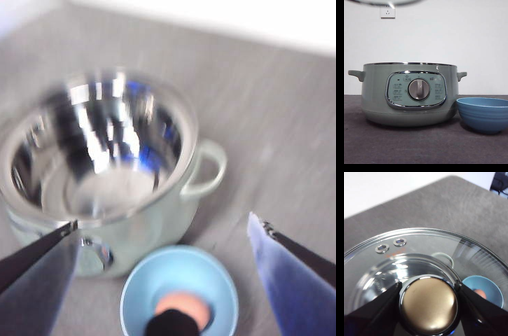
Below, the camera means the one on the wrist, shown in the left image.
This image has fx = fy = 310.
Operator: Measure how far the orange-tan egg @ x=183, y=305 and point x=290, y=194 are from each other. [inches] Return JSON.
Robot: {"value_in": 9.1}
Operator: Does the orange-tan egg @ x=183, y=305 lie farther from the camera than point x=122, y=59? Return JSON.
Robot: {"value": false}
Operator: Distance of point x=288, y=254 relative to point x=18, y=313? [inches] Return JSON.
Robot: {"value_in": 3.2}
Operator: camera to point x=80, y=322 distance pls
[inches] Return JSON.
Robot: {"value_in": 14.6}
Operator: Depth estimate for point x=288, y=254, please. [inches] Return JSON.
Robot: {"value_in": 4.0}
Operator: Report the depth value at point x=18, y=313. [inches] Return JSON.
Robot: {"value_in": 3.3}
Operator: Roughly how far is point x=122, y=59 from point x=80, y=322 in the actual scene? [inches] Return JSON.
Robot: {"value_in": 21.8}
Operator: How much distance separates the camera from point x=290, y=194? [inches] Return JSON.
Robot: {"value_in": 18.2}
